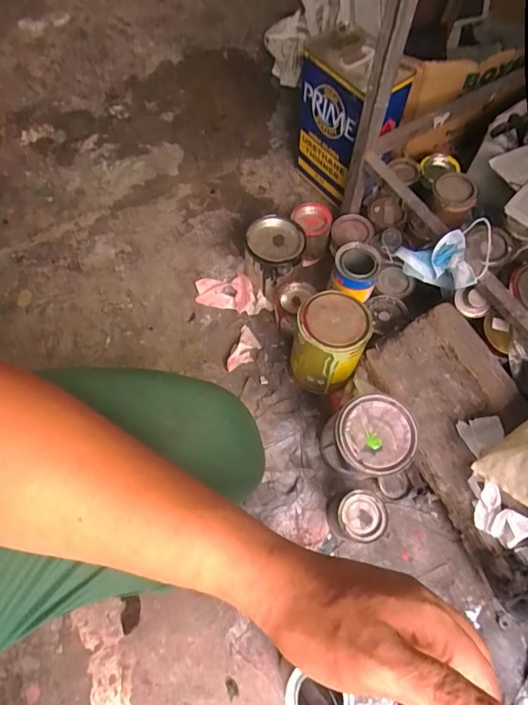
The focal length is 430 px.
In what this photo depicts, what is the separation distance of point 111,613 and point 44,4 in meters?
1.356

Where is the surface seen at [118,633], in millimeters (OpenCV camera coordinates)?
(-193, 372, 572)

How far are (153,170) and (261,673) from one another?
889 mm

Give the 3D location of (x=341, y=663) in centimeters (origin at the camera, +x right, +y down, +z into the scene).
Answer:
(3.6, 14.6, 20.2)

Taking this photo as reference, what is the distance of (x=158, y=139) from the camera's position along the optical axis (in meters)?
0.949

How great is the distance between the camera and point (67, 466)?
0.243 meters

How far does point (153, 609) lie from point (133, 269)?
0.556 metres

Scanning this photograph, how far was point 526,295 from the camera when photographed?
2.033 ft

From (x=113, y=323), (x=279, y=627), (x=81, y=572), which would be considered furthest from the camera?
(x=113, y=323)

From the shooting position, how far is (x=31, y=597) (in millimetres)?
292

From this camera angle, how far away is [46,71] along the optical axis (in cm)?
102.2

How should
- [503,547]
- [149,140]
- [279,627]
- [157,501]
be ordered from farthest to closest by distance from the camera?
1. [149,140]
2. [503,547]
3. [157,501]
4. [279,627]

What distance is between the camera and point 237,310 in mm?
749

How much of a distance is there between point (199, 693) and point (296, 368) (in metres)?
0.447

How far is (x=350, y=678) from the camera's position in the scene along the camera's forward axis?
0.654 feet

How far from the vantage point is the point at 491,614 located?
23.03 inches

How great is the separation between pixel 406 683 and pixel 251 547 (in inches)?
3.71

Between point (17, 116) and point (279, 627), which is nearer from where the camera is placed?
point (279, 627)

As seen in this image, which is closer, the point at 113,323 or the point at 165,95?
the point at 113,323

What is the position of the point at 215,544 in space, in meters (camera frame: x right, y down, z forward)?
(-0.027, 0.106, 0.237)

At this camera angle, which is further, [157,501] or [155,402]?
[155,402]

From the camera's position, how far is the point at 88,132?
93.5cm

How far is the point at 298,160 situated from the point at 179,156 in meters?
0.259
